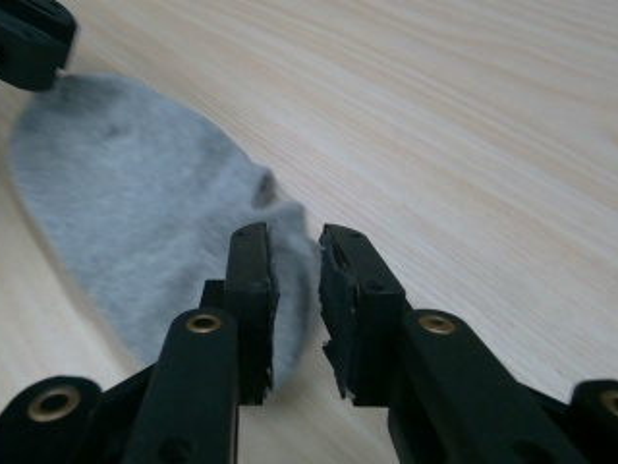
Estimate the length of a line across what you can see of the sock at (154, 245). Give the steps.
True size ≈ 8.5 cm
Endpoints: (94, 306), (245, 155)
Apparent size = √((245 - 94)² + (306 - 155)²) = 214 px
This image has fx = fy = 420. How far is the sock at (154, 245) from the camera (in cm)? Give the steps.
Distance from the camera = focal length × true size / apparent size = 420 × 8.5 / 214 = 16.7 cm
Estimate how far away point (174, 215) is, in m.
0.169
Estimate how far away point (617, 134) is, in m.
0.167
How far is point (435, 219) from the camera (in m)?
0.160
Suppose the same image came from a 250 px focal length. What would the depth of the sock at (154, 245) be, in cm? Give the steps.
Distance from the camera = focal length × true size / apparent size = 250 × 8.5 / 214 = 9.9 cm
